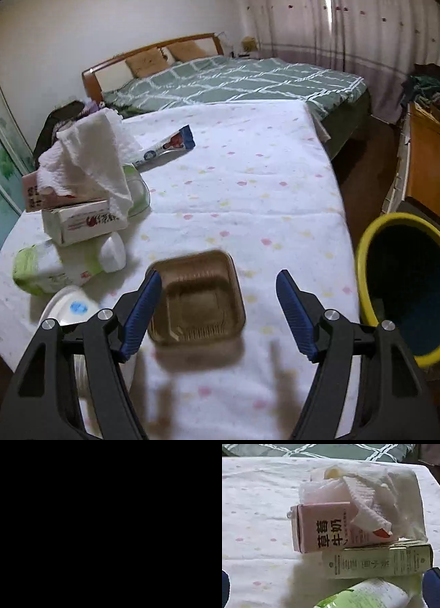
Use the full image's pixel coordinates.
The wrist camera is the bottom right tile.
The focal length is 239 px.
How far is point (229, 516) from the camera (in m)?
0.37
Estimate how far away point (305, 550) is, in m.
0.23
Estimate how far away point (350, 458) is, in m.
1.08
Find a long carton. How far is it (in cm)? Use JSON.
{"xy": [377, 561], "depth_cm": 23.5}
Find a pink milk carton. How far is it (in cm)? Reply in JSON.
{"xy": [325, 531], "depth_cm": 23.4}
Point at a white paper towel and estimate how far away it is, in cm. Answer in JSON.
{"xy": [376, 494], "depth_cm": 26.5}
